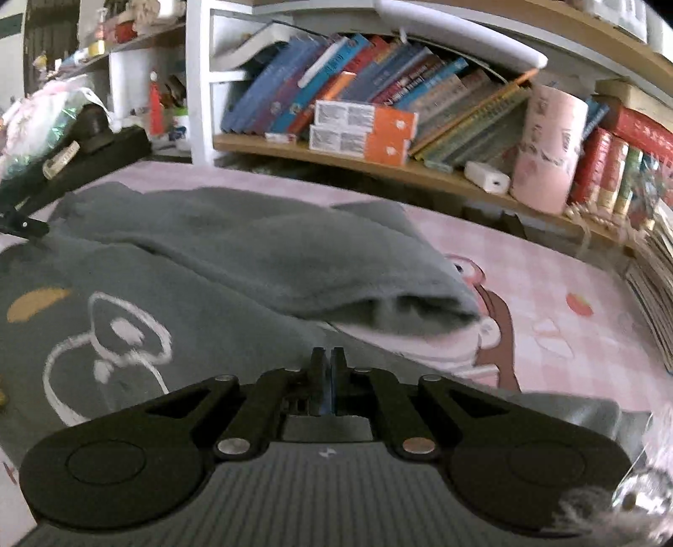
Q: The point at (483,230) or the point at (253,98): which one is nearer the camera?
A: point at (483,230)
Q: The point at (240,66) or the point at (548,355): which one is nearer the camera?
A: point at (548,355)
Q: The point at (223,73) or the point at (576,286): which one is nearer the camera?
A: point at (576,286)
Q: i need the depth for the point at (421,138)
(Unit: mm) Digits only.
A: 409
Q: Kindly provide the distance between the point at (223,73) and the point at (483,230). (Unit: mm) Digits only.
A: 486
